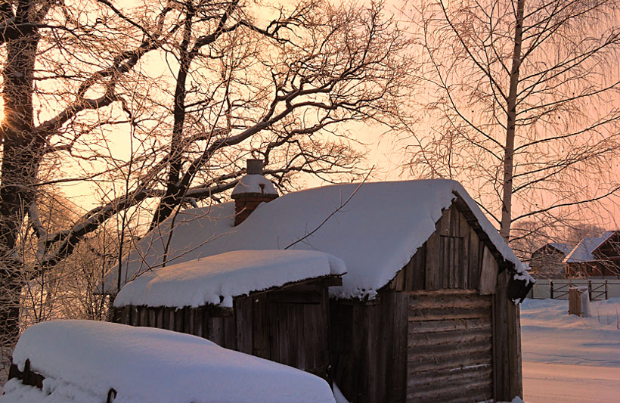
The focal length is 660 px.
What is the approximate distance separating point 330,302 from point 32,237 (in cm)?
481

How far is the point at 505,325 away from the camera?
12.5 m

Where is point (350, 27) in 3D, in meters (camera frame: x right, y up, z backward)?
(1.14, 4.87, -18.34)

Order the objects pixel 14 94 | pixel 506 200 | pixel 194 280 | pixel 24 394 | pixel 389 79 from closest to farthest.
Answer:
pixel 24 394 → pixel 194 280 → pixel 14 94 → pixel 506 200 → pixel 389 79

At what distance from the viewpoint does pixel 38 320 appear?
30.7 feet

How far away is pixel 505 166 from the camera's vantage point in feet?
46.5

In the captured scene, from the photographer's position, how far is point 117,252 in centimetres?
1085

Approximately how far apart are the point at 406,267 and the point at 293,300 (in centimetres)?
217

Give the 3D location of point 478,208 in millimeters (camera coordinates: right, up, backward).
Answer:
(3045, -125, -11688)

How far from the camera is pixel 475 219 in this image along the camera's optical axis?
457 inches

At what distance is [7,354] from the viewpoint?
9318 millimetres

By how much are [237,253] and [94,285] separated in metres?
2.61

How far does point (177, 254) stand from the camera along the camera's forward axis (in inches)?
441

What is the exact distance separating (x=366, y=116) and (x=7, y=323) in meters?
11.7

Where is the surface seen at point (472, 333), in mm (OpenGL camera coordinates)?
(2980, -2421, -11827)

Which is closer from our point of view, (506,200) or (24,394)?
(24,394)

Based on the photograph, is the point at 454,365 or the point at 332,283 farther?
the point at 454,365

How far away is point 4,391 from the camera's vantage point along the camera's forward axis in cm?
471

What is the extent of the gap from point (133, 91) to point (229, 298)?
399 centimetres

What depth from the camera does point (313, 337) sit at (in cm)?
922

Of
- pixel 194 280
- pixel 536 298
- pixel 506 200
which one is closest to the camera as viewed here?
pixel 194 280

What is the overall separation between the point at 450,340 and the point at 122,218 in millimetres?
5762

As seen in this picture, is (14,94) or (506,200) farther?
(506,200)
